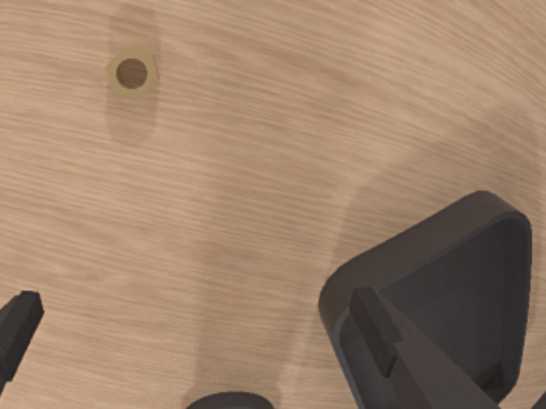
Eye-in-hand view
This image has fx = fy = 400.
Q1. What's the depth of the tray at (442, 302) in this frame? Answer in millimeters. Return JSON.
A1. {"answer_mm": 322}

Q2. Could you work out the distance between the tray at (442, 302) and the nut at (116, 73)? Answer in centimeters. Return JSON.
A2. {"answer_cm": 30.8}

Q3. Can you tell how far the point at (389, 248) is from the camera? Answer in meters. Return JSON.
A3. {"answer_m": 0.275}

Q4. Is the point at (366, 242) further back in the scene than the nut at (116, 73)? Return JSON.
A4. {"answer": true}

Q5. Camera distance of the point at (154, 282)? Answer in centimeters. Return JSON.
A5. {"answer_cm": 26.0}

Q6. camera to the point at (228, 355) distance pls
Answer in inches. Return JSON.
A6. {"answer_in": 11.9}

